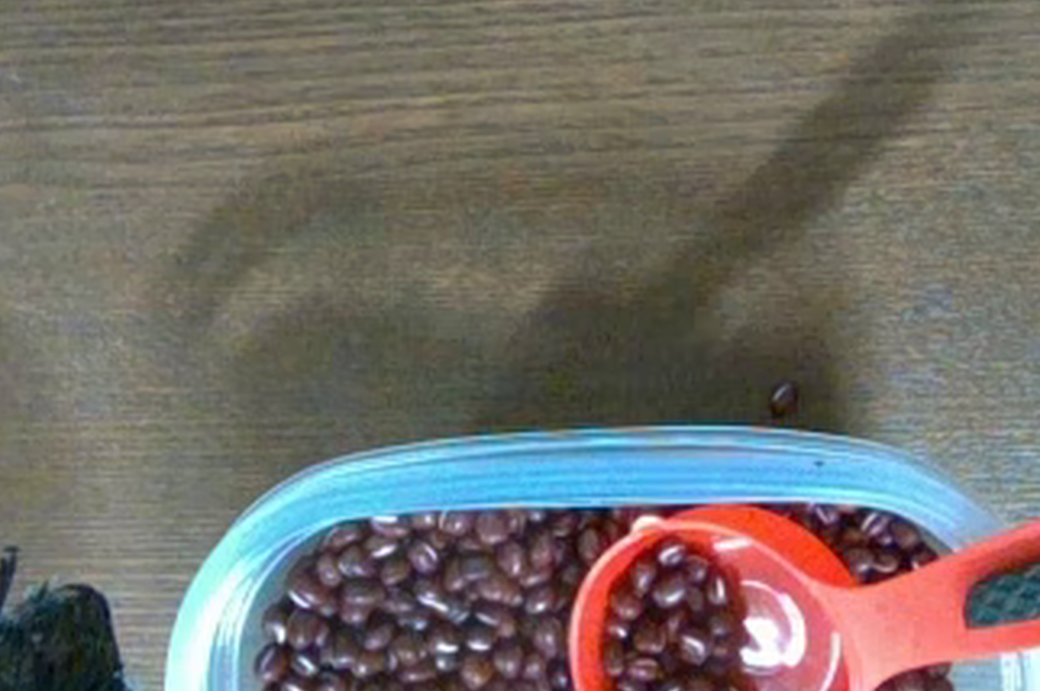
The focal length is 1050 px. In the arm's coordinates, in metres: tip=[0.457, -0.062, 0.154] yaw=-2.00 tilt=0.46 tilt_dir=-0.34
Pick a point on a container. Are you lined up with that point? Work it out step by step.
Container: pixel (654, 466)
Spot straight below the gripper: (656, 480)
Error right in the picture ≈ -0.001 m
Error up in the picture ≈ 0.003 m
Picture right, in the arm's axes = (cos(yaw), sin(yaw)) = (cos(-2.00), sin(-2.00)) = (-0.416, -0.909)
Picture up, in the arm's axes = (-sin(yaw), cos(yaw)) = (0.909, -0.416)
Move = error right × picture right + error up × picture up = -0.001 × (-0.416, -0.909) + 0.003 × (0.909, -0.416) = (0.003, 0.000) m
Goal = tip + move = (0.457, -0.062) + (0.003, 0.000) = (0.460, -0.062) m
Distance to move = √(0.003² + 0.000²) = 0.003 m
Lined up (within 0.02 m)? 0.003 < 0.02, so yes
